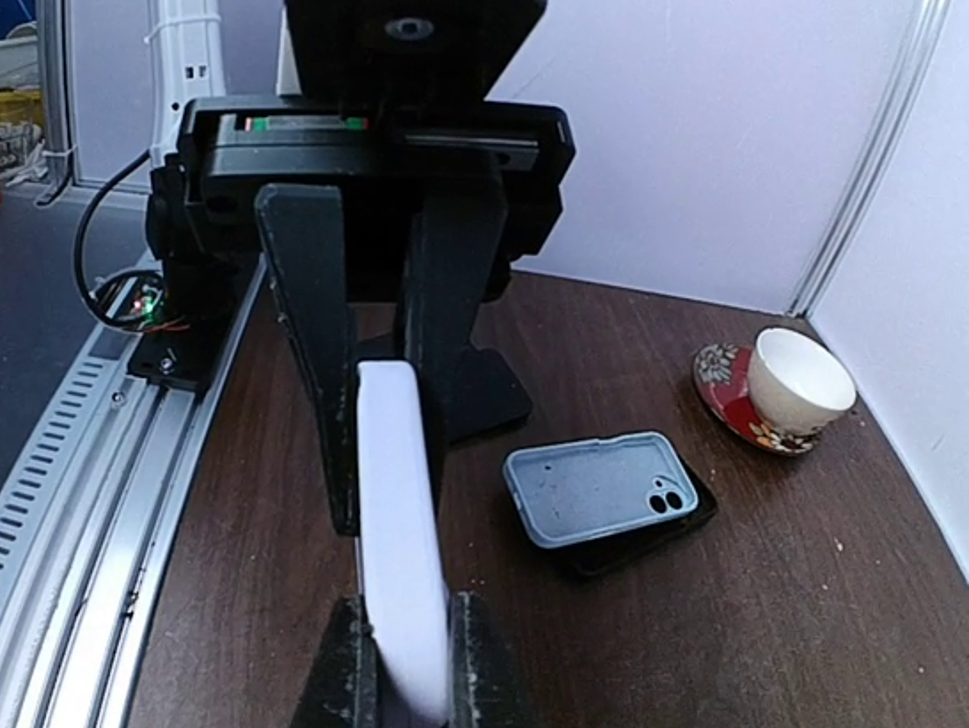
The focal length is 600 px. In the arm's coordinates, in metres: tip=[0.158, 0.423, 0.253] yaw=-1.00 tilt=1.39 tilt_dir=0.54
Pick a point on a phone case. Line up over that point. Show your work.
Phone case: pixel (581, 490)
Spot straight below the gripper: (419, 630)
Gap right in the image ≈ 0.159 m
Gap up in the image ≈ 0.218 m
Image right, in the arm's axes = (cos(yaw), sin(yaw)) = (cos(-1.00), sin(-1.00)) = (0.540, -0.841)
Image up, in the arm's axes = (-sin(yaw), cos(yaw)) = (0.841, 0.540)
Move = gap right × image right + gap up × image up = 0.159 × (0.540, -0.841) + 0.218 × (0.841, 0.540) = (0.269, -0.016) m
Goal = tip + move = (0.158, 0.423) + (0.269, -0.016) = (0.427, 0.407) m
Distance to move = √(0.269² + (-0.016)²) = 0.269 m
Lined up before the move (within 0.02 m)? 0.269 ≥ 0.02, so no
